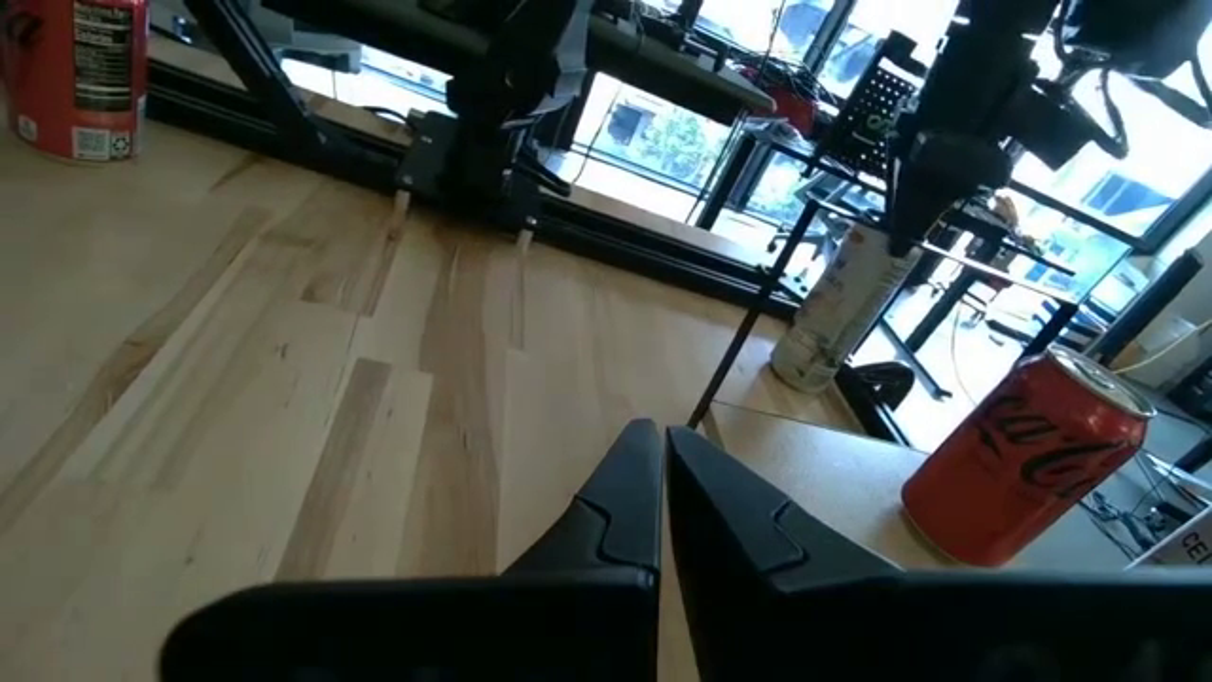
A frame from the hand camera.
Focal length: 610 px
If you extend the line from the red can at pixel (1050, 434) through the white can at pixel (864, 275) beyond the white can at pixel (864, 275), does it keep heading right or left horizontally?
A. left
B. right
A
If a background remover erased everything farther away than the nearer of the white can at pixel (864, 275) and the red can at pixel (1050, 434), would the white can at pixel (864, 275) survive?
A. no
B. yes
A
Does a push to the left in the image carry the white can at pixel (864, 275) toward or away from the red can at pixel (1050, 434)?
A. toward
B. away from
B
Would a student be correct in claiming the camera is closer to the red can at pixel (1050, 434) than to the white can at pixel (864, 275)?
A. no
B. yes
B
